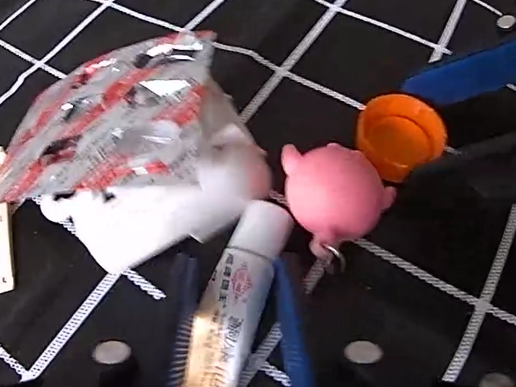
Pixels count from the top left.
Which way should the wrist shift in the image, right or left, to go from hovering above the pink pig toy to hovering above the silver foil wrapper? left
To push the silver foil wrapper away from the yellow-white ointment tube, which side of the silver foil wrapper does my hand go on, right or left, from the camera's view? right
Which side of the photo, bottom or top, should a crop start from so that the yellow-white ointment tube disappears before the silver foil wrapper? bottom
When the yellow-white ointment tube and the pink pig toy are slid together sideways, which edge of the pink pig toy makes contact, right or left? left
Where should a robot be, left or right of the white packet at 165,207, to pull it away from the side edge of the picture it's nearest? right
To look directly at the white packet at 165,207, should a person facing the camera head-on turn left or right? right
